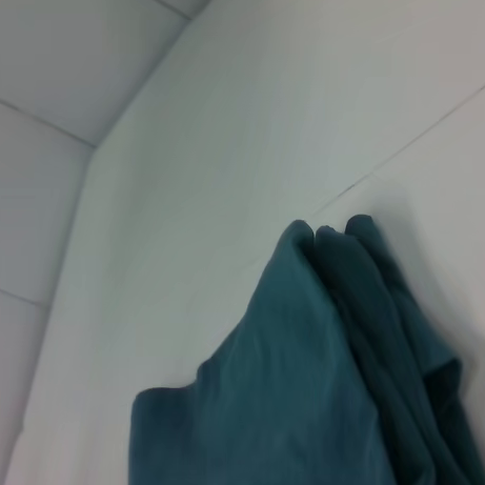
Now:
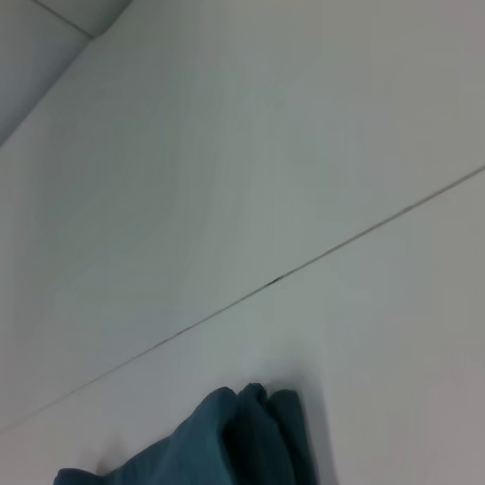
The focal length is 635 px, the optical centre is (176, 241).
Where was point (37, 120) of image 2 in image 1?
[138, 106]
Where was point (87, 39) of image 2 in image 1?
[185, 22]
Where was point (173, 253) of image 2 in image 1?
[248, 190]
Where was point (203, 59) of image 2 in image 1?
[288, 9]
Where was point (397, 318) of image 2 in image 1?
[463, 196]
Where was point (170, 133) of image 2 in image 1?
[254, 84]
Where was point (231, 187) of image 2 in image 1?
[307, 116]
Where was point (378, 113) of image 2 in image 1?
[454, 8]
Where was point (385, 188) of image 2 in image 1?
[458, 76]
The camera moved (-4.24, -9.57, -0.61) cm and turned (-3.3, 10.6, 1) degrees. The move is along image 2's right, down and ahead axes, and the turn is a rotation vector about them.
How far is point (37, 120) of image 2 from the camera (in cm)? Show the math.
Same point in image 1: (138, 106)
Lens distortion: small
With the camera's turn undone = (138, 106) rotated by (3.3, -10.6, -1) degrees = (13, 64)
Disparity in y = 64 - 120 = -56 px
Pixels from centre = 64 - 241 = -177 px
Depth = (focal length * move down - pixels from centre * move ahead) / disparity = (635 * (-9.57) - (-177) * (-0.61)) / (-56) = (-6076.95 - 107.97) / (-56) = -6184.92 / (-56) = 110.4 cm
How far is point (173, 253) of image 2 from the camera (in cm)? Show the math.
Same point in image 1: (248, 190)
Lens distortion: small
With the camera's turn undone = (248, 190) rotated by (3.3, -10.6, -1) degrees = (129, 153)
Disparity in y = 153 - 253 = -100 px
Pixels from centre = 153 - 241 = -88 px
Depth = (focal length * move down - pixels from centre * move ahead) / disparity = (635 * (-9.57) - (-88) * (-0.61)) / (-100) = (-6076.95 - 53.68) / (-100) = -6130.63 / (-100) = 61.3 cm
